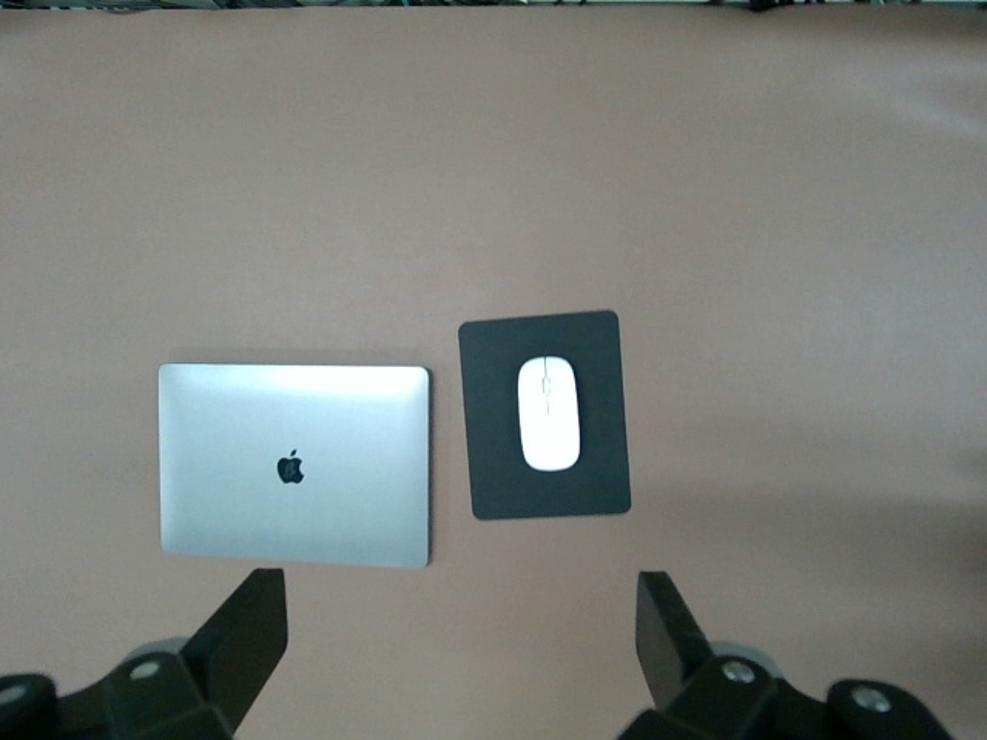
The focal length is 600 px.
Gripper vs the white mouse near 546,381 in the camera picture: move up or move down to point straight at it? Up.
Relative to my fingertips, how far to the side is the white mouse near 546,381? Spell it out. Right by fifty-eight millimetres.
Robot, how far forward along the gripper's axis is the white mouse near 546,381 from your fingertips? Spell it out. Four hundred thirty-six millimetres.
